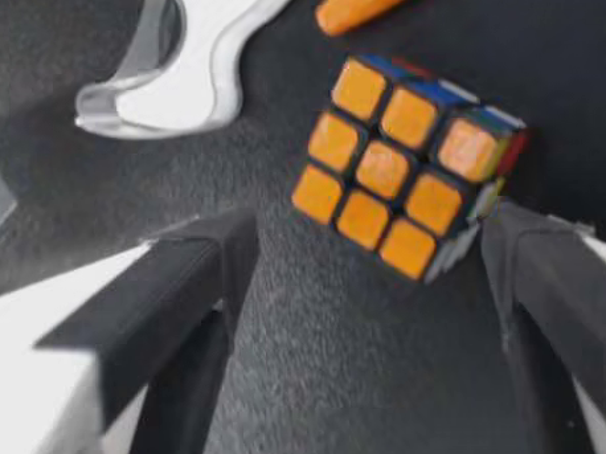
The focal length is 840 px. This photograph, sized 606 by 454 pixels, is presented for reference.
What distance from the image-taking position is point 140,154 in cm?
23.1

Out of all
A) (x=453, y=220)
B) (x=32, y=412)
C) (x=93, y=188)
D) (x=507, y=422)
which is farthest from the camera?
(x=93, y=188)

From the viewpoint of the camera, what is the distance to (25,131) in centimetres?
24.6

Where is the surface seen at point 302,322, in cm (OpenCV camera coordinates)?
(0.0, 2.5, 21.7)

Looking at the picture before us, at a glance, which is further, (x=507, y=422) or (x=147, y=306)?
(x=507, y=422)

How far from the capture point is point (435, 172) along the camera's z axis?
164mm

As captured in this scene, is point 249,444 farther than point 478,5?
Yes

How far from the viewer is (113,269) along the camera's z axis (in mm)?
93

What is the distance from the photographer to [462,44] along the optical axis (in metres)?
0.191

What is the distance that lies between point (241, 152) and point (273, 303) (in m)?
0.040

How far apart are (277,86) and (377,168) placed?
0.053 m

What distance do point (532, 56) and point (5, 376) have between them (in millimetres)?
148

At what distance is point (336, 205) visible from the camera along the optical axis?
0.174 meters

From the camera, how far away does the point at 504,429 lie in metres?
0.199

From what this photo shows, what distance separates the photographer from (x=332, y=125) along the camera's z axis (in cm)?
17.1

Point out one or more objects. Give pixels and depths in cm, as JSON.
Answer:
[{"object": "cube", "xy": [409, 163], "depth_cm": 16.6}]

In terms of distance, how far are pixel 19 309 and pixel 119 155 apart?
0.156m

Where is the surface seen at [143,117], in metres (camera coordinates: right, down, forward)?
(-0.042, -0.029, 0.225)
